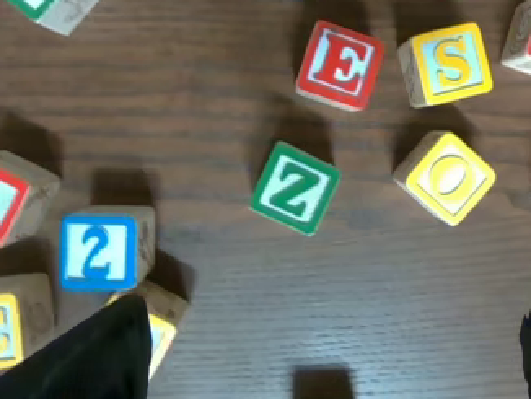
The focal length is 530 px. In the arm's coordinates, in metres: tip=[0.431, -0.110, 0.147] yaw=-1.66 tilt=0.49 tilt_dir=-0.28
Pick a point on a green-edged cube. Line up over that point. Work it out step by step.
Green-edged cube: at (298, 181)
Going straight down, the gripper lands at: (300, 226)
Gap right in the picture: about -0.001 m
Gap up in the picture: about 0.018 m
Picture right, in the arm's axes = (cos(yaw), sin(yaw)) = (cos(-1.66), sin(-1.66)) = (-0.089, -0.996)
Picture up, in the arm's axes = (-sin(yaw), cos(yaw)) = (0.996, -0.089)
Move = gap right * picture right + gap up * picture up = -0.001 * (-0.089, -0.996) + 0.018 * (0.996, -0.089) = (0.018, -0.001) m
Goal = tip + move = (0.431, -0.110) + (0.018, -0.001) = (0.449, -0.111) m
Length of the move = sqrt(0.018^2 + (-0.001)^2) = 0.018 m
Lined up before the move (within 0.02 m)? 0.018 < 0.02, so yes
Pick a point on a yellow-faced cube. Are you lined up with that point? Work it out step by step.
Yellow-faced cube: at (447, 176)
Going straight down, the gripper lands at: (300, 226)
Gap right in the picture: about 0.061 m
Gap up in the picture: about 0.021 m
Picture right, in the arm's axes = (cos(yaw), sin(yaw)) = (cos(-1.66), sin(-1.66)) = (-0.089, -0.996)
Picture up, in the arm's axes = (-sin(yaw), cos(yaw)) = (0.996, -0.089)
Move = gap right * picture right + gap up * picture up = 0.061 * (-0.089, -0.996) + 0.021 * (0.996, -0.089) = (0.015, -0.063) m
Goal = tip + move = (0.431, -0.110) + (0.015, -0.063) = (0.446, -0.173) m
Length of the move = sqrt(0.015^2 + (-0.063)^2) = 0.065 m
Lined up (within 0.02 m)? 0.065 >= 0.02, so no
